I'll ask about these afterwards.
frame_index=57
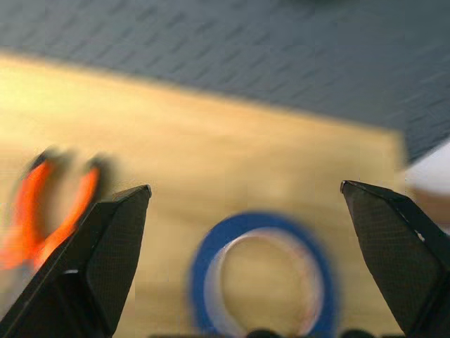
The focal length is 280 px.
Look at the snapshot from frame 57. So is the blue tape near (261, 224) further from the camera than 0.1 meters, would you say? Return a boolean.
True
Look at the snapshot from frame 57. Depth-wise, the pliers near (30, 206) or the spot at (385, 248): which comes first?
The spot at (385, 248) is nearer.
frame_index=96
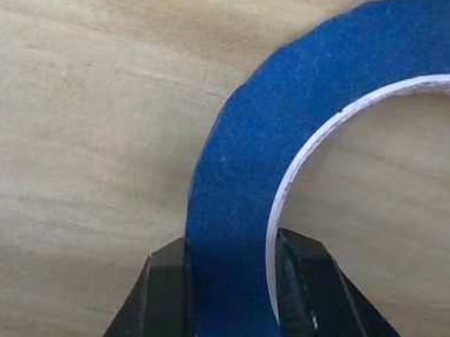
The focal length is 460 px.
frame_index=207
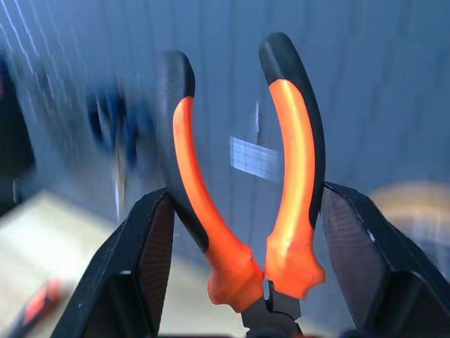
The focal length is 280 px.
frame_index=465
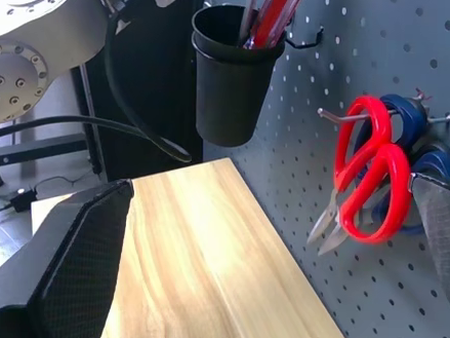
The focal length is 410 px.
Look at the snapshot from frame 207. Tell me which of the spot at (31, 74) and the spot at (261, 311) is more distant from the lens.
I'd go with the spot at (31, 74).
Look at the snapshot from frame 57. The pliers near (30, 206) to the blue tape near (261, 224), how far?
Around 0.180 meters.
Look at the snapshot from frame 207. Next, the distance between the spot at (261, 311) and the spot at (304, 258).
Straight line: 0.021 meters.
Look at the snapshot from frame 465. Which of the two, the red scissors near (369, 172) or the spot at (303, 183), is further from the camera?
That's the spot at (303, 183).
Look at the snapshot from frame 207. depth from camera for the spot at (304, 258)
Depth: 0.085 meters.
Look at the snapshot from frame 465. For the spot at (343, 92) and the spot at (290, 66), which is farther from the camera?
It's the spot at (290, 66).
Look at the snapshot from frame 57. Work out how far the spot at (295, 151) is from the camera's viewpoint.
Roughly 0.282 meters.
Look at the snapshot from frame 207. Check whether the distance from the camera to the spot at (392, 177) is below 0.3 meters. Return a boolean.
True
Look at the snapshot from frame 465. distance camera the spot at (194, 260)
It's 0.473 meters away.
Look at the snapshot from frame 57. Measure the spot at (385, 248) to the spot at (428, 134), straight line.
That's roughly 0.311 meters.
